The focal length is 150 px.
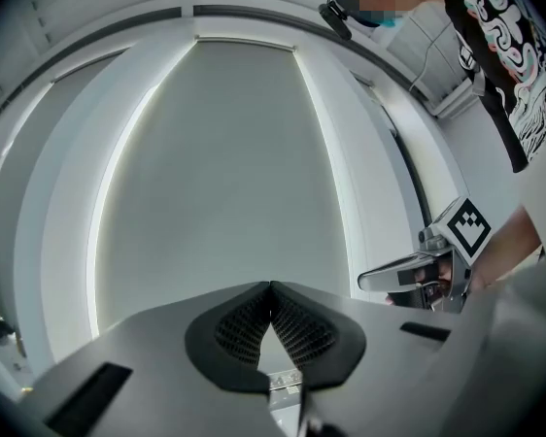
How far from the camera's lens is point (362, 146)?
43.4 cm

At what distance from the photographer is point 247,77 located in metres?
0.571

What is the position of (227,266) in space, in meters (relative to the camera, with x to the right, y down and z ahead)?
(-0.119, 0.129, 0.372)

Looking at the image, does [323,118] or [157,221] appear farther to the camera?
[323,118]

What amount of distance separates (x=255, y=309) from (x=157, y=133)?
0.614 metres

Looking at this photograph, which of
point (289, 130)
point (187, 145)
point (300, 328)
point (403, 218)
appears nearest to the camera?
point (300, 328)

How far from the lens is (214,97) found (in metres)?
0.485

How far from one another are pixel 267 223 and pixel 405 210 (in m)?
0.397

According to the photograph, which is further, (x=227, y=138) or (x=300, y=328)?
(x=227, y=138)

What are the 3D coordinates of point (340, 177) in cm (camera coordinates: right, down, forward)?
(26.6, -16.1, 53.5)

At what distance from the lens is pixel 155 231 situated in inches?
13.34

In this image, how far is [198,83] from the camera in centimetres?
48.6

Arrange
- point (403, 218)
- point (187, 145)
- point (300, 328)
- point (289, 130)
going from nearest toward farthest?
1. point (300, 328)
2. point (403, 218)
3. point (187, 145)
4. point (289, 130)

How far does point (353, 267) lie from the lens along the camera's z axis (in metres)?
0.462

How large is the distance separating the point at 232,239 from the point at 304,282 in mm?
244

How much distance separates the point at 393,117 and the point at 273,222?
1.582 metres

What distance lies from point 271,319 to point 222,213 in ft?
1.114

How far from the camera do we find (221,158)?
0.432 m

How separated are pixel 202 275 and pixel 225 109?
1.971 feet

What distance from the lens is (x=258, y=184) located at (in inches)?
17.55

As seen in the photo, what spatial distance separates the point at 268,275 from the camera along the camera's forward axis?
1.292ft

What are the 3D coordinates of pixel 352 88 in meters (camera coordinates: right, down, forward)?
(0.325, -0.524, 0.429)
